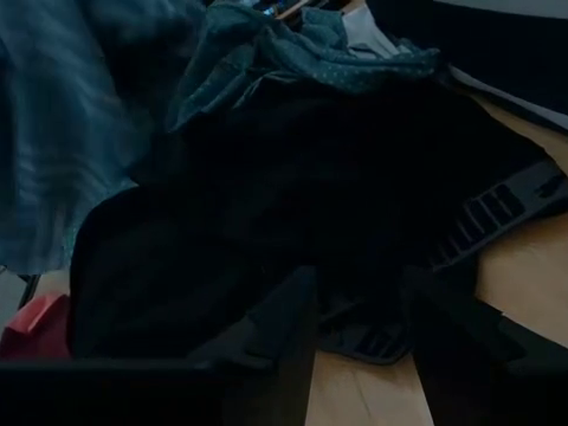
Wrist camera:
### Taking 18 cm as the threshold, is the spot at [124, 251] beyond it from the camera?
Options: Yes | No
Yes

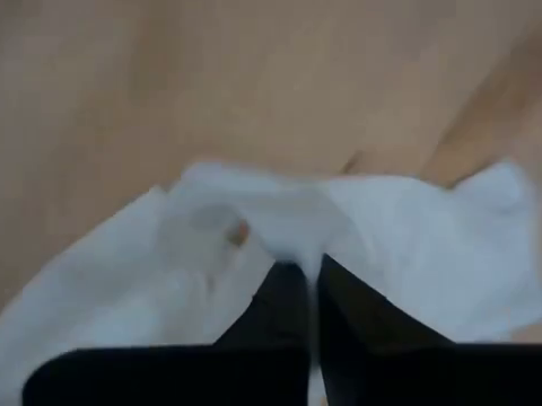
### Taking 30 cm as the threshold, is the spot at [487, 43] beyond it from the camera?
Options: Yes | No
No

